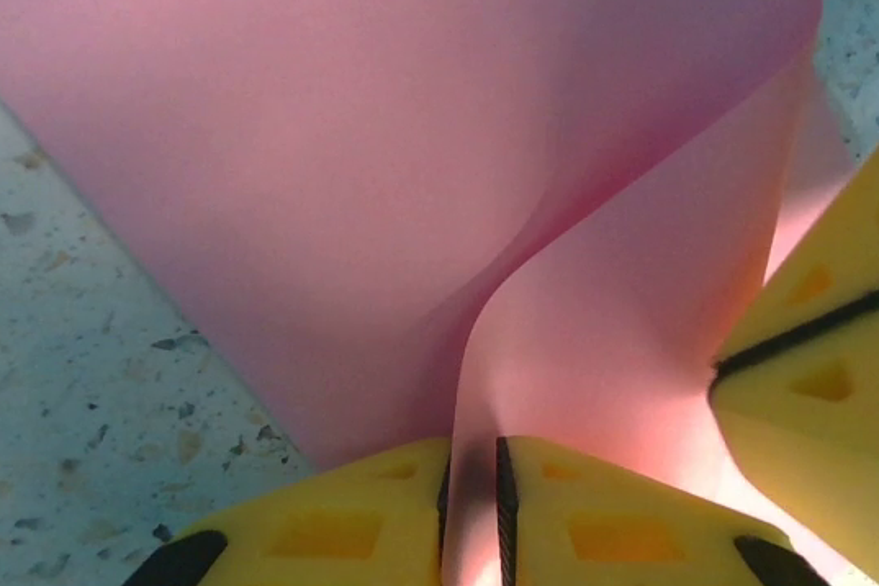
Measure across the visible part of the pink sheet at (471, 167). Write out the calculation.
Physical size ≈ 10.4 cm
Endpoints: (63, 167), (786, 167)
Size in the image = 786 - 63 = 723 px
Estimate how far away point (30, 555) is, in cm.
7.7
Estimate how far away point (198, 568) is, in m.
0.056
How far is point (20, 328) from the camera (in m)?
0.073
